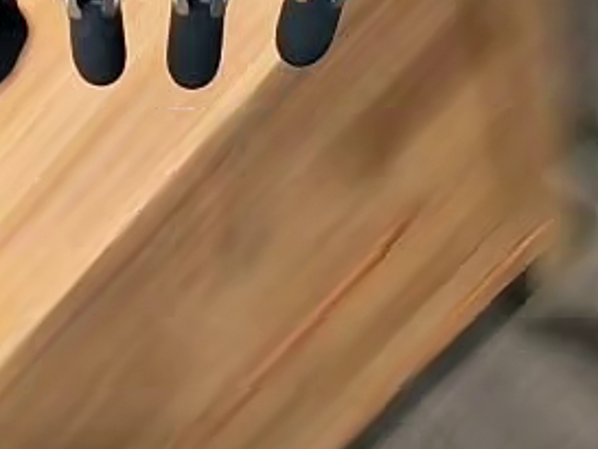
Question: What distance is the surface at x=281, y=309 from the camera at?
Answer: 46.3 centimeters

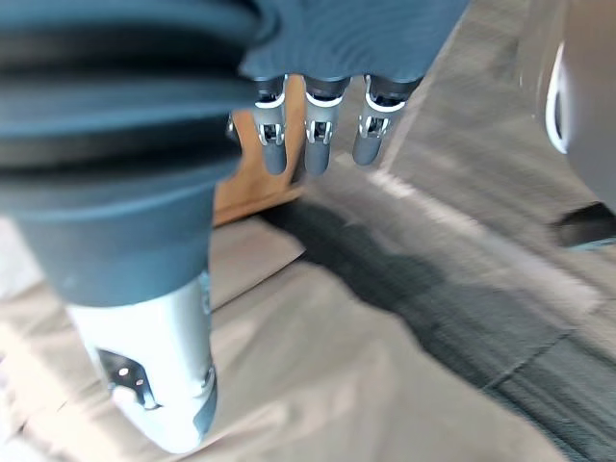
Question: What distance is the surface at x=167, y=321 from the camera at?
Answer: 8.2 centimeters

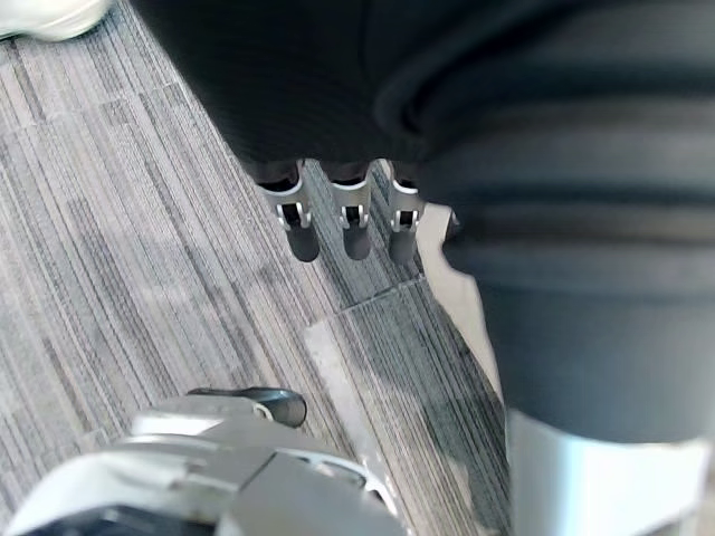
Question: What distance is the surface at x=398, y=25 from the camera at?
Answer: 5.2 centimeters

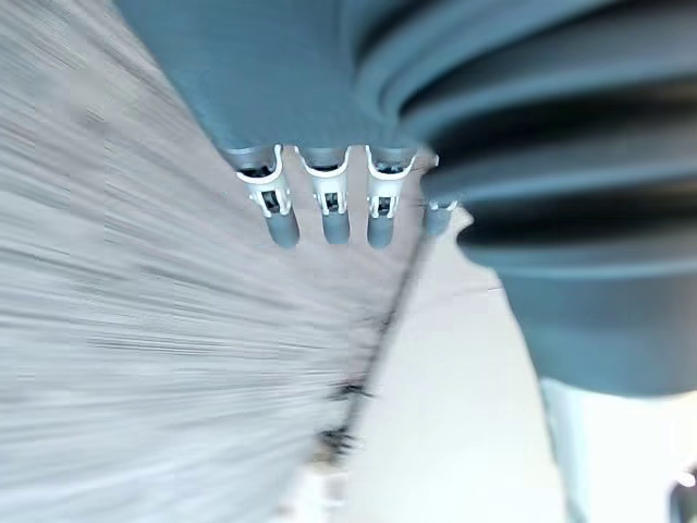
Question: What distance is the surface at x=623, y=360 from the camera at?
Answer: 10.3 centimeters

